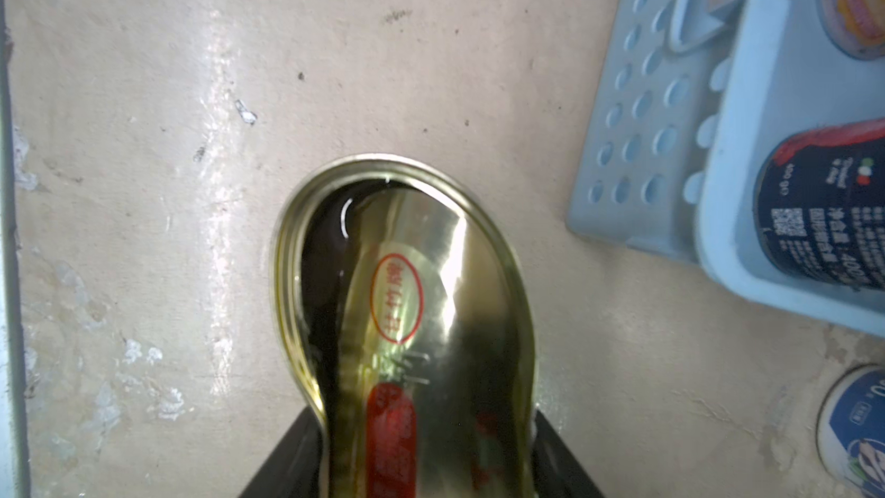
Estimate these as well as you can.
the light blue basket at (691, 120) left-right relation to gripper: right
the light blue basket at (691, 120) vertical displacement from TCP boresight, wrist camera: 6.5cm up
the light blue basket at (691, 120) depth: 12.1cm
